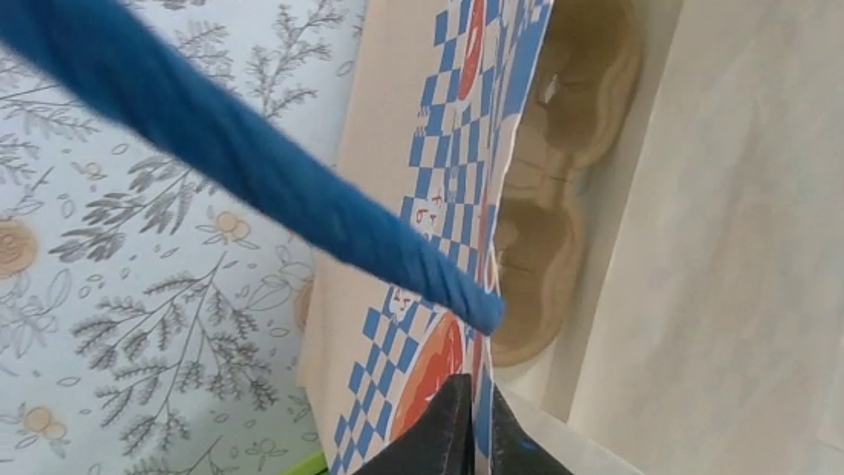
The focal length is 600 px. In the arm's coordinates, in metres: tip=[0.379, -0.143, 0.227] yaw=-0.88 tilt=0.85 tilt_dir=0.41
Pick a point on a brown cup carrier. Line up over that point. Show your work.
Brown cup carrier: at (546, 146)
Where the gripper would land: (370, 324)
Offset right in the image ≈ 0.095 m
Offset up in the image ≈ 0.102 m
Image right, in the arm's axes = (cos(yaw), sin(yaw)) = (cos(-0.88), sin(-0.88)) = (0.637, -0.771)
Image up, in the arm's axes = (-sin(yaw), cos(yaw)) = (0.771, 0.637)
Move = offset right × image right + offset up × image up = 0.095 × (0.637, -0.771) + 0.102 × (0.771, 0.637) = (0.139, -0.008) m
Target = tip + move = (0.379, -0.143) + (0.139, -0.008) = (0.518, -0.151) m
Length of the move = √(0.139² + (-0.008)²) = 0.139 m
Lined up before the move (within 0.02 m)? 0.139 ≥ 0.02, so no
